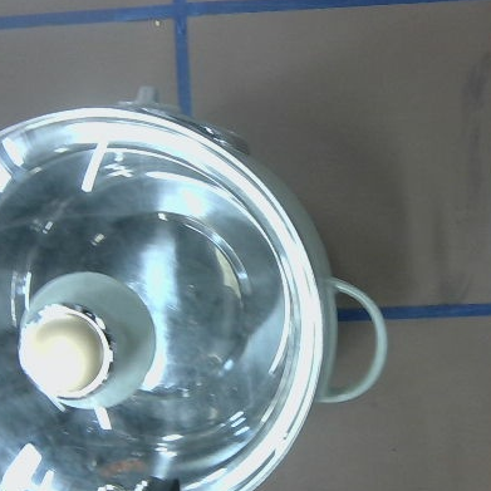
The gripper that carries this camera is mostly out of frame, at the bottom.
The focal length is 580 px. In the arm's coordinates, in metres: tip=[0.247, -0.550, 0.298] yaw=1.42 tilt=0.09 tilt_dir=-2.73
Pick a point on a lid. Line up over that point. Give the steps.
Lid: pixel (113, 299)
Where the gripper would land: (345, 340)
Gap right in the image ≈ -0.116 m
Gap up in the image ≈ 0.045 m
Image right, in the arm's axes = (cos(yaw), sin(yaw)) = (cos(1.42), sin(1.42)) = (0.150, 0.989)
Image up, in the arm's axes = (-sin(yaw), cos(yaw)) = (-0.989, 0.150)
Move = gap right · image right + gap up · image up = -0.116 · (0.150, 0.989) + 0.045 · (-0.989, 0.150) = (-0.062, -0.108) m
New position = tip + move = (0.247, -0.550) + (-0.062, -0.108) = (0.185, -0.658) m
Length of the move = √((-0.062)² + (-0.108)²) = 0.125 m
Lined up before the move (within 0.02 m)? 0.125 ≥ 0.02, so no
